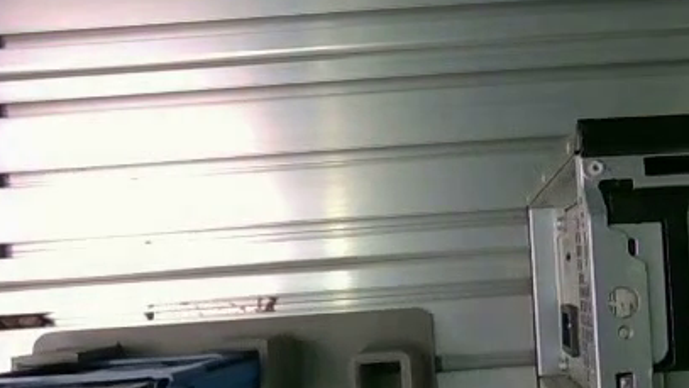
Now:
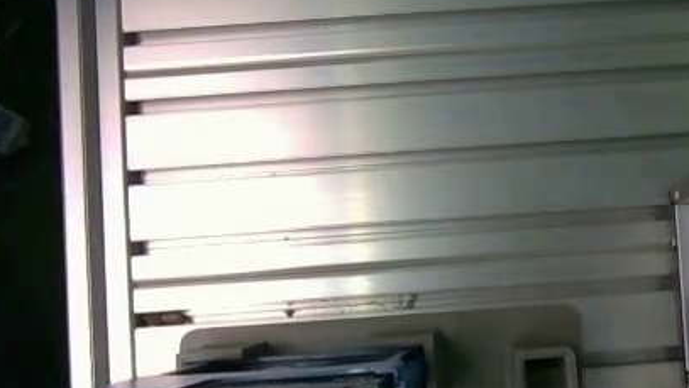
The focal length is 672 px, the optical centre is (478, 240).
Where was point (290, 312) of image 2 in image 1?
[150, 315]
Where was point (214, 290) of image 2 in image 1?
[74, 293]
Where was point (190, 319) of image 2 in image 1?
[50, 321]
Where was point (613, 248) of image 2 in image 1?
[470, 251]
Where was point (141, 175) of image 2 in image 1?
[3, 178]
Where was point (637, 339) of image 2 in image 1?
[492, 343]
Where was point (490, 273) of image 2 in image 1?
[345, 277]
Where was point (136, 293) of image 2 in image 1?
out of view
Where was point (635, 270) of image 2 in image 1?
[492, 273]
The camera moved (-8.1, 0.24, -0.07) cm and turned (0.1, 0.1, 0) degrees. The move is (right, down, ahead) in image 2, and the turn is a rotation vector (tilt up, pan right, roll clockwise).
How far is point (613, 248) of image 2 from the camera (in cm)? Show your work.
Match in image 1: (470, 251)
Lens distortion: small
Corrected for the turn = (470, 251) rotated by (-0.1, -0.1, 0) degrees = (469, 252)
Parallax in x = 469 - 613 = -144 px
Pixels from centre = 469 - 478 = -9 px
Depth = (focal length × move right - pixels from centre × move ahead) / parallax = (672 × (-8.1) - (-9) × (-0.07)) / (-144) = (-5443.2 - 0.63) / (-144) = -5443.83 / (-144) = 37.8 cm
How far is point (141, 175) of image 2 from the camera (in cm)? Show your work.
Match in image 1: (3, 178)
Lens distortion: too large to triangulate
Depth ≈ 37.3 cm
